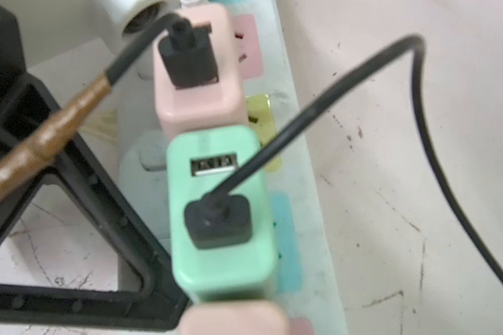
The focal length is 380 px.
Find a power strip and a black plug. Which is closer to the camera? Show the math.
Power strip: at (306, 296), depth: about 13.1 cm
Black plug: at (185, 50), depth: about 9.5 cm
Comparison: 9.5 < 13.1
Closer: black plug
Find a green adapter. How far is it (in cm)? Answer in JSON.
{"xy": [231, 272], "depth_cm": 9.0}
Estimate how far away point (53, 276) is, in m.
0.171
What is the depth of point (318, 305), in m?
0.129
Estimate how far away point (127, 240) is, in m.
0.122
